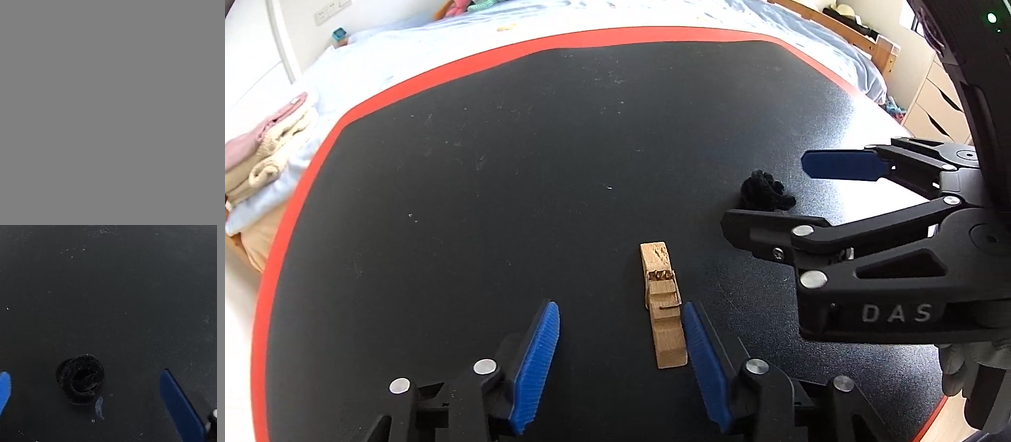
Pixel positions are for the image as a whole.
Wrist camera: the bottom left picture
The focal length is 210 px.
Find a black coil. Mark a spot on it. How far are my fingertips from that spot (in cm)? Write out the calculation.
Where the fingertips would meet: pixel (84, 374), depth ≈ 12.9 cm
Black coil: pixel (81, 380), depth ≈ 11.4 cm
Ahead = object depth - fingertip depth = 11.4 - 12.9 = -1.5 cm
Right of the fingertips ≈ -0.2 cm
Down from the fingertips ≈ 0.0 cm
Total distance = √(ahead² + right² + down²) = √((-1.5)² + (-0.2)² + 0.0²) = 1.5 cm
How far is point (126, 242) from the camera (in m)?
0.211
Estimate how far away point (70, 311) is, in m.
0.162
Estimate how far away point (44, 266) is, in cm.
19.3
